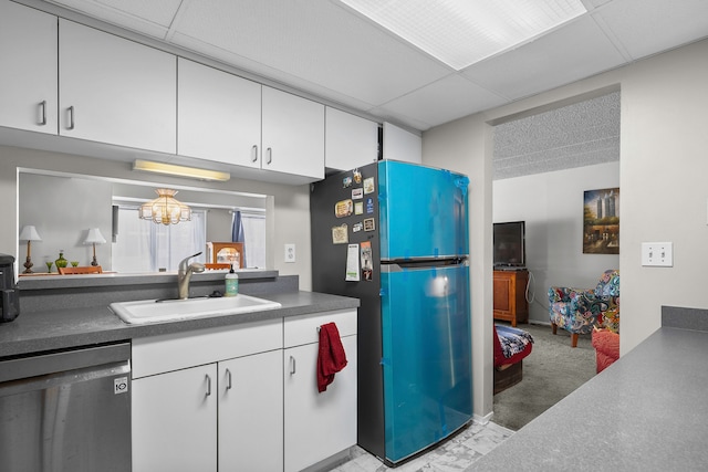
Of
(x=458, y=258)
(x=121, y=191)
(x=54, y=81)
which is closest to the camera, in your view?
(x=54, y=81)

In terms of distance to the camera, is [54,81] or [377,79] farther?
[377,79]

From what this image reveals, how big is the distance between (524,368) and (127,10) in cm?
411

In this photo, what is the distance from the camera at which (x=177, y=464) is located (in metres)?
1.42

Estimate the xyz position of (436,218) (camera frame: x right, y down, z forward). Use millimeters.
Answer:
(506, -109, 2254)

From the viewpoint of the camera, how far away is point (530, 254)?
234 inches

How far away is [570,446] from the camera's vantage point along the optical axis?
0.64 m

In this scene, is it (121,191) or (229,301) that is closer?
(229,301)

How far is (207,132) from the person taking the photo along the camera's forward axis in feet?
5.95

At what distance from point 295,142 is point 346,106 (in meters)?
0.50

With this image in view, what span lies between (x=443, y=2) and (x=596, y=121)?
9.34 ft

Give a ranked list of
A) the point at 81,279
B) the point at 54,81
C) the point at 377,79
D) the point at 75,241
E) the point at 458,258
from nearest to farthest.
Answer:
the point at 54,81, the point at 81,279, the point at 377,79, the point at 458,258, the point at 75,241

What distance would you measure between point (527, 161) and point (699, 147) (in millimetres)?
3528

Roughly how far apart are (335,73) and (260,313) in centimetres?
129

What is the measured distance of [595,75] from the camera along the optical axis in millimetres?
2010

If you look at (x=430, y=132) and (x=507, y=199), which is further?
(x=507, y=199)

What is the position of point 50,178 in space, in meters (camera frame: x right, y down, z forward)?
(-3.67, -0.70, 4.45)

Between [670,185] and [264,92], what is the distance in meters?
2.09

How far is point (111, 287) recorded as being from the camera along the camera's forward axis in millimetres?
1795

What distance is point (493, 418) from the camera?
2.59 m

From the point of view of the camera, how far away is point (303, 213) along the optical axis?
8.36ft

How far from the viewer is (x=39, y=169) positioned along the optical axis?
167cm

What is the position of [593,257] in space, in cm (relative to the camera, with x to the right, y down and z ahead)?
(341, 30, 523)
